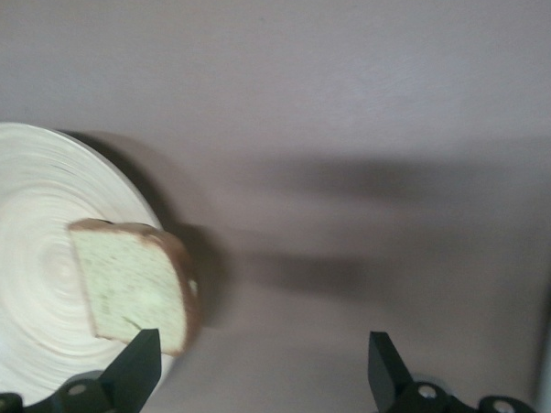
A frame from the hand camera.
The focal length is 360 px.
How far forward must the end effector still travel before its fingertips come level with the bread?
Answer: 11.2 centimeters
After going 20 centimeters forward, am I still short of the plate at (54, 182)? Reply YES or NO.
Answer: NO
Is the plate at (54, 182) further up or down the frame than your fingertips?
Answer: Up
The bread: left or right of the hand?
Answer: Left
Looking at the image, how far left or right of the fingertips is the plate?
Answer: Left: 20.8 centimeters
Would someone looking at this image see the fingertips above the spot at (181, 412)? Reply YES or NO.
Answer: YES
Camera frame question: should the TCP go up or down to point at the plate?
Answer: Up
